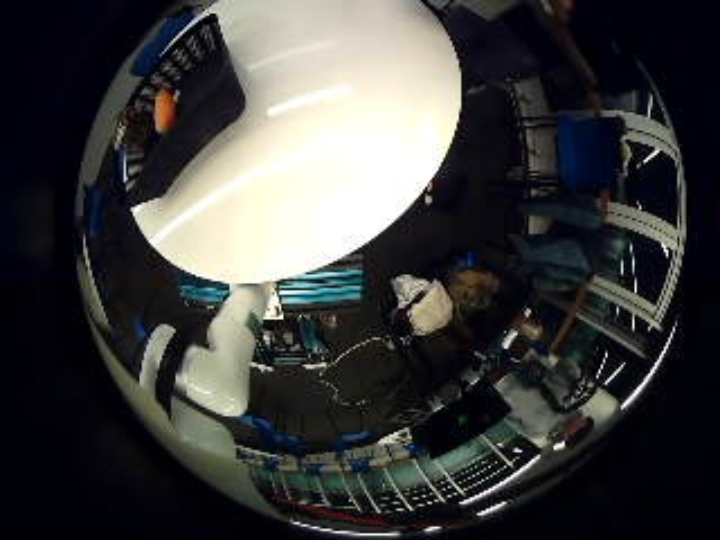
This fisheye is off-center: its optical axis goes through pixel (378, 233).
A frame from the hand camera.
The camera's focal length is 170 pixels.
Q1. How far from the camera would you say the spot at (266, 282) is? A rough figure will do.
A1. about 352 mm

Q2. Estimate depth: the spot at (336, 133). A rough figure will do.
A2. about 299 mm

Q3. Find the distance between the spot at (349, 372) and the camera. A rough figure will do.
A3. about 1425 mm

